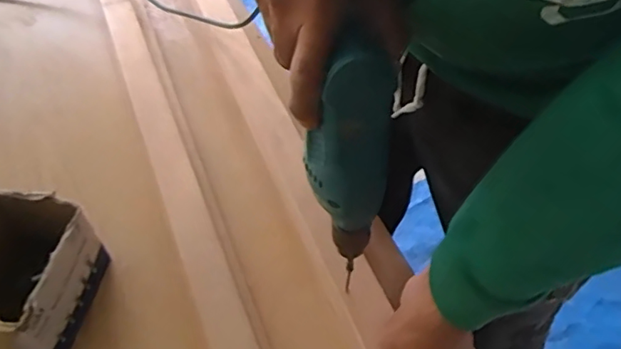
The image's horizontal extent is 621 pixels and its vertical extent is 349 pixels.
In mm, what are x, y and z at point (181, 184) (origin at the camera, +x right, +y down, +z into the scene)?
(-144, 10, 629)

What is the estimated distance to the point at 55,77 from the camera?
813 mm

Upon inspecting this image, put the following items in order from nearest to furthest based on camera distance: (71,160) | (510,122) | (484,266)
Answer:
1. (484,266)
2. (510,122)
3. (71,160)

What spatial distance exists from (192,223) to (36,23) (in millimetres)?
485

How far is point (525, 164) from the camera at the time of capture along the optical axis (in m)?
0.323

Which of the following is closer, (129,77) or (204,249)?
(204,249)

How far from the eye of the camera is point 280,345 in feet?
1.840

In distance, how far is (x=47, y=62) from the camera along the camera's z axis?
829 mm

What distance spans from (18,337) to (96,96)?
0.389m

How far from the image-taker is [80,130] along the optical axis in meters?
0.758

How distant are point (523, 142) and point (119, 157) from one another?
0.543 meters

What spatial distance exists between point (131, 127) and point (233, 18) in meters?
0.207

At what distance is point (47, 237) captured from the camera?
0.623 m

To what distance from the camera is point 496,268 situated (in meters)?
0.347

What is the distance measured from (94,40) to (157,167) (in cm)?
31.4

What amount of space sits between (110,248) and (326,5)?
431mm

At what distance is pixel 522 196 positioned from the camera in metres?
0.326

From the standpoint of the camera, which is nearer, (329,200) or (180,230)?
(329,200)

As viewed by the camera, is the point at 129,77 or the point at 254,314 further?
the point at 129,77

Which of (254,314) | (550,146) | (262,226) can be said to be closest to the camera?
(550,146)

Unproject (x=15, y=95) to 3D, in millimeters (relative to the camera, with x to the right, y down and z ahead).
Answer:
(-416, -114, 799)

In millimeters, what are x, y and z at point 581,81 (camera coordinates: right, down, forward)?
(149, -51, 292)

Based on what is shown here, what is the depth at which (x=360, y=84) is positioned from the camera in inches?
13.18
